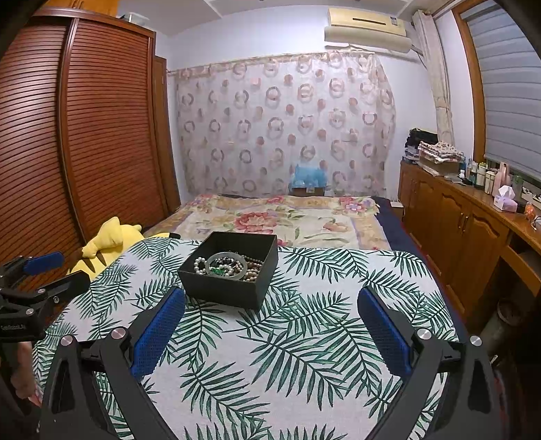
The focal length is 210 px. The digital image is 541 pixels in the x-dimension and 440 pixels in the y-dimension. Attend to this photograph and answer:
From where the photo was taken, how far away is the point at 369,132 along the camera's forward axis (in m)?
1.811

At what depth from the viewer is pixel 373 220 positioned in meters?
1.169

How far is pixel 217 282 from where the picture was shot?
0.918 feet

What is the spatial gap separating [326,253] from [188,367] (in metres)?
0.311

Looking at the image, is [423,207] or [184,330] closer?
[184,330]

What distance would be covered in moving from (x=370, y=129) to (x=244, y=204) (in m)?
1.429

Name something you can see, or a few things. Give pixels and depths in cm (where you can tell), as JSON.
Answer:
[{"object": "yellow plush toy", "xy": [106, 243], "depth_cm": 61.9}, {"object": "palm-leaf cloth", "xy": [290, 356], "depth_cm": 21.7}, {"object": "green bangle", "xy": [226, 264]}, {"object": "black open box", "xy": [222, 290], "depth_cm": 28.5}, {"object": "slatted wardrobe", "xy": [99, 134], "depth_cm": 77.4}]

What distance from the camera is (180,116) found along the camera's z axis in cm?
206.5

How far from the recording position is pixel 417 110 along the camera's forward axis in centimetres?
159.7

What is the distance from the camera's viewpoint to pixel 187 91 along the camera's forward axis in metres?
1.937

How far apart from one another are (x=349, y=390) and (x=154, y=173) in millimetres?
1512

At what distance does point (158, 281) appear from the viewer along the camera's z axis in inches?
14.04

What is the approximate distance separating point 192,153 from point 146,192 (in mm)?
1161

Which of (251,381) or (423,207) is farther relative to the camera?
(423,207)

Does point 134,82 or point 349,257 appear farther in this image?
point 134,82

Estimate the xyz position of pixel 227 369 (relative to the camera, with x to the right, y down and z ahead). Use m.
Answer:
(-0.051, 0.175, 0.202)

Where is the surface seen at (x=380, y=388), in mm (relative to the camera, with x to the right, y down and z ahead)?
(121, 183, 154)

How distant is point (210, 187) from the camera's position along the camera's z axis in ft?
7.732
